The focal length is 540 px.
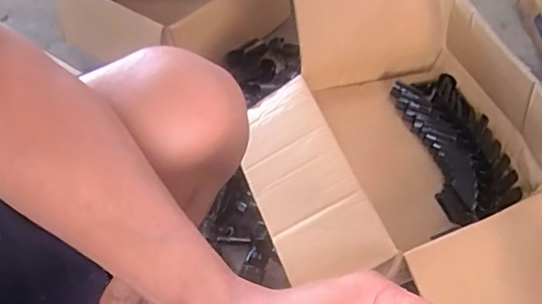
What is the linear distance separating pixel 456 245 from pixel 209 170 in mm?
373

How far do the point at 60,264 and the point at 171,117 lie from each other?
0.152 m

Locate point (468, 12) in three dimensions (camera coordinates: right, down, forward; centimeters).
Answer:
(28.2, -19.7, 76.8)

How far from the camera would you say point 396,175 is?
0.782 metres

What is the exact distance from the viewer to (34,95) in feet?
1.163

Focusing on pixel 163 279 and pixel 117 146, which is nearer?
pixel 163 279

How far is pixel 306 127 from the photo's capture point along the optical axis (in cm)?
75.1

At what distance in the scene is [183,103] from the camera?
1.344ft

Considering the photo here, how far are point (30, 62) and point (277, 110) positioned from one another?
1.439 feet

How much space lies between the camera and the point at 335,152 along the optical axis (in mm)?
720

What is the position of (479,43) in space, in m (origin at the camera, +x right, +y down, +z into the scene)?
(0.304, -0.156, 0.781)

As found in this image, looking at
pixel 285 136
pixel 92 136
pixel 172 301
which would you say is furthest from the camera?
pixel 285 136

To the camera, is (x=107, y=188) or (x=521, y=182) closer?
(x=107, y=188)

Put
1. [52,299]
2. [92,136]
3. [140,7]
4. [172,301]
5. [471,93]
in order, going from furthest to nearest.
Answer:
1. [140,7]
2. [471,93]
3. [52,299]
4. [92,136]
5. [172,301]

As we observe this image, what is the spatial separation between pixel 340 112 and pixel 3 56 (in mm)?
544

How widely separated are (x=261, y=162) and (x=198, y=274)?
452mm

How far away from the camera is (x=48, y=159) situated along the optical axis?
338mm

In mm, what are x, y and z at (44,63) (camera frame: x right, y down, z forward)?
(-150, -58, 381)

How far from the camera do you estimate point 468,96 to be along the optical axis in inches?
33.87

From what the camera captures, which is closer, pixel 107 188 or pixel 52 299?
pixel 107 188

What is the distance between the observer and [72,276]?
45.1 centimetres

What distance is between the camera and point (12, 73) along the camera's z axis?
1.181ft

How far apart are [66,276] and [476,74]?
67.1 centimetres
